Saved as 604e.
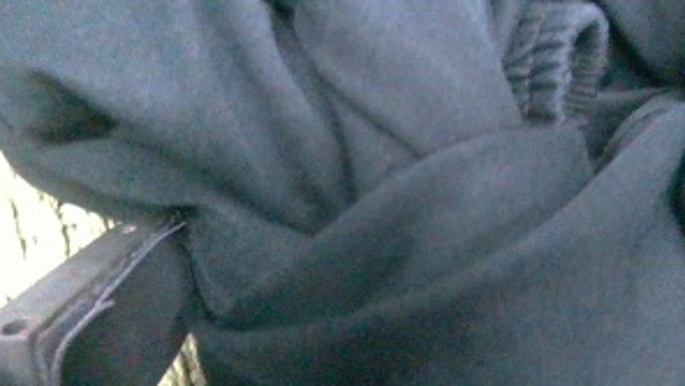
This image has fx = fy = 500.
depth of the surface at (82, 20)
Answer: approx. 0.074 meters
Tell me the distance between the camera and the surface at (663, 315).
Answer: approx. 0.074 meters
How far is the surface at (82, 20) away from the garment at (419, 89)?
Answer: approx. 0.049 meters
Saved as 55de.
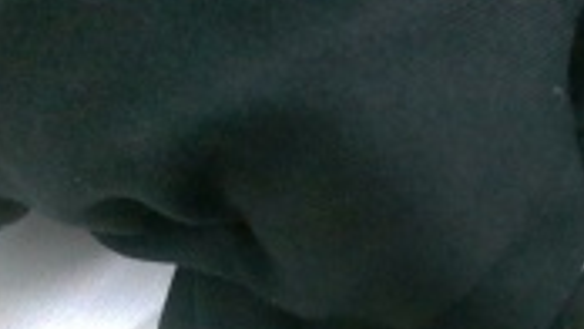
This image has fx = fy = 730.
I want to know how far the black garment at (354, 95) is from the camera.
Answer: approx. 0.077 meters
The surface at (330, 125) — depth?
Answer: approx. 0.080 meters
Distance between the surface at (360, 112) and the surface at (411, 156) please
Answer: approx. 0.007 meters
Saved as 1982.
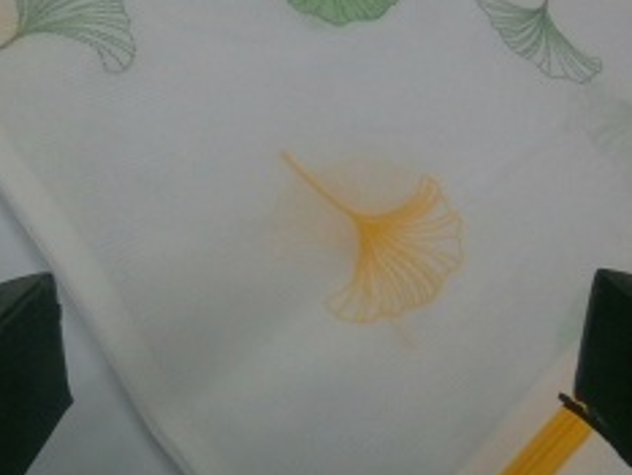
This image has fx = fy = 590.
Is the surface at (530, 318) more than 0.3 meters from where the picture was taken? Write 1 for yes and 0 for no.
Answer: 0
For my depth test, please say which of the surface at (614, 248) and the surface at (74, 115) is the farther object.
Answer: the surface at (614, 248)
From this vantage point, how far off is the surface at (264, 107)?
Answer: approx. 0.179 meters
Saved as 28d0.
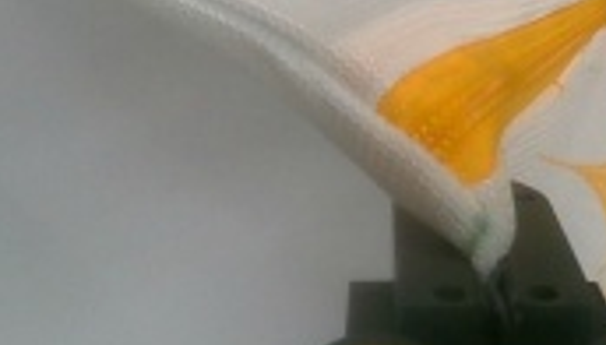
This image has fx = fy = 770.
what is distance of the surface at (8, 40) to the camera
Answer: approx. 0.169 meters
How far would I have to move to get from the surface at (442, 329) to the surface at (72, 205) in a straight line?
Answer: approx. 0.105 meters
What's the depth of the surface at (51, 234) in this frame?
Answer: approx. 0.161 meters
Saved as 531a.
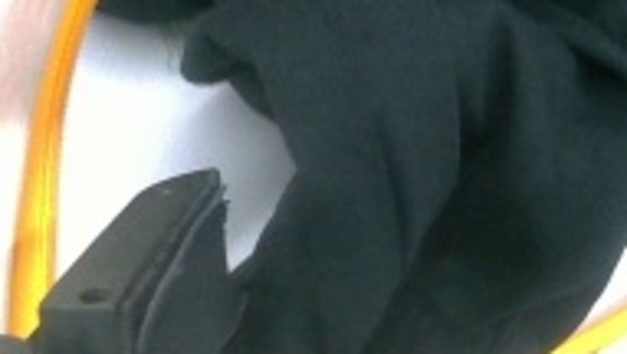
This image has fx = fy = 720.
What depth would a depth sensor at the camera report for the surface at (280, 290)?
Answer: approx. 0.105 meters
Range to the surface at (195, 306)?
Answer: approx. 0.087 meters
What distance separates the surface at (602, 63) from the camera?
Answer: approx. 0.123 meters
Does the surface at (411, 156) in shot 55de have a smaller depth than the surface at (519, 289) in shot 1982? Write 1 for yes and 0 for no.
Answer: 1
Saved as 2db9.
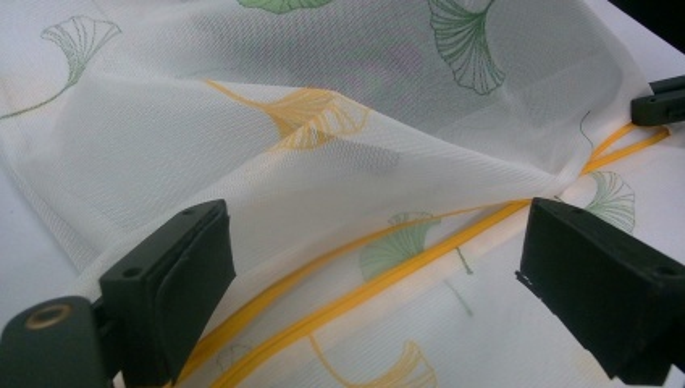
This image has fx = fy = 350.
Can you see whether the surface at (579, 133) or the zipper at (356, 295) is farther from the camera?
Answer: the surface at (579, 133)
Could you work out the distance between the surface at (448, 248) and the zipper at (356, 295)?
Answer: approx. 0.053 meters
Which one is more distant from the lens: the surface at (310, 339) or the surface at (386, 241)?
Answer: the surface at (386, 241)
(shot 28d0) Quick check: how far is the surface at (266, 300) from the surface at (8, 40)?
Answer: approx. 0.078 meters
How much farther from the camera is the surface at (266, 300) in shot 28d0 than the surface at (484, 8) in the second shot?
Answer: 0.100 meters
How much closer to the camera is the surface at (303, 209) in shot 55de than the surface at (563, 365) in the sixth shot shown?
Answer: 0.081 meters
